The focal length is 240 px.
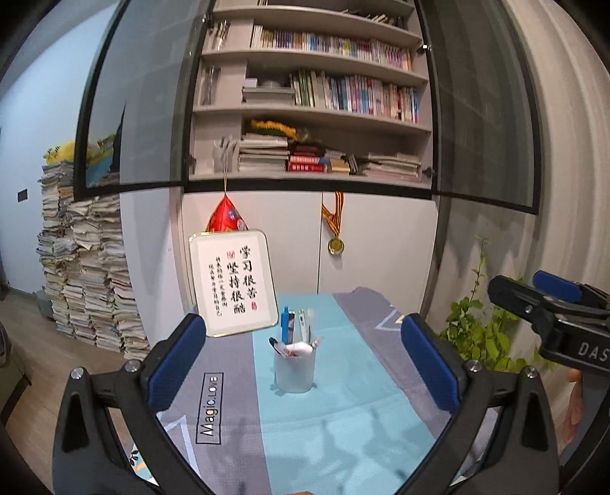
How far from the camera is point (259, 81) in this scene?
2.884 feet

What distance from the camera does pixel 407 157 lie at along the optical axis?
3.134ft

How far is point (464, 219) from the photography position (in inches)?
32.79

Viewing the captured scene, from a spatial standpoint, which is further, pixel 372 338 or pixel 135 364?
pixel 372 338

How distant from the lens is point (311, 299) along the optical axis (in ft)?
2.27

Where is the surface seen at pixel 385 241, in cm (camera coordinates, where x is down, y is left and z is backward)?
(-2.9, -32.2, -91.7)

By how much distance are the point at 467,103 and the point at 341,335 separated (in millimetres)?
1035

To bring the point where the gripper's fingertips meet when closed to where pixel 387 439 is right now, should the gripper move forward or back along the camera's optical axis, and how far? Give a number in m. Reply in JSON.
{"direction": "forward", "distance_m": 0.115}

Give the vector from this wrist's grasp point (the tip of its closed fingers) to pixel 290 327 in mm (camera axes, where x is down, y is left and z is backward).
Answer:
(98, 26, -246)

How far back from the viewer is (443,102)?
0.77 m

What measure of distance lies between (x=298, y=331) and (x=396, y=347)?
0.25m

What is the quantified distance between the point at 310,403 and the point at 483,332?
2.207 feet

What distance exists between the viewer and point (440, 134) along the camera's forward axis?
0.81 metres

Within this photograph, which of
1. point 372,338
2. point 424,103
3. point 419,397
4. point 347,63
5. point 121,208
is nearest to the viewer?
point 419,397

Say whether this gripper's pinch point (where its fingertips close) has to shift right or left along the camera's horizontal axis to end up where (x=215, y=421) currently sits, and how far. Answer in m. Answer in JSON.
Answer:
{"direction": "left", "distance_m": 0.139}

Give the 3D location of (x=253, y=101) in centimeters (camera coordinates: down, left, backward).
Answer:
(-55.8, 20.0, -74.5)

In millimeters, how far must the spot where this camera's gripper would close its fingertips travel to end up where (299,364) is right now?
247

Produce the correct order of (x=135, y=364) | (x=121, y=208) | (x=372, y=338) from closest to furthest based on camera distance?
(x=135, y=364) → (x=372, y=338) → (x=121, y=208)

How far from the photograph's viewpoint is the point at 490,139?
0.61 meters

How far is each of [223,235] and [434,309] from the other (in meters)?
1.05

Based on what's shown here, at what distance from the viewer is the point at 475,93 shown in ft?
1.99

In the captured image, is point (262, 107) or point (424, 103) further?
point (424, 103)

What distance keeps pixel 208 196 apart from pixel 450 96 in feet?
3.74

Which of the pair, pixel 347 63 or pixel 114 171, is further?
pixel 347 63

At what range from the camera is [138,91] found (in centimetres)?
54.7

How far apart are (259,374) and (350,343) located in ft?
0.71

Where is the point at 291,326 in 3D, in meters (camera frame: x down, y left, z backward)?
(0.131, 0.024, -0.377)
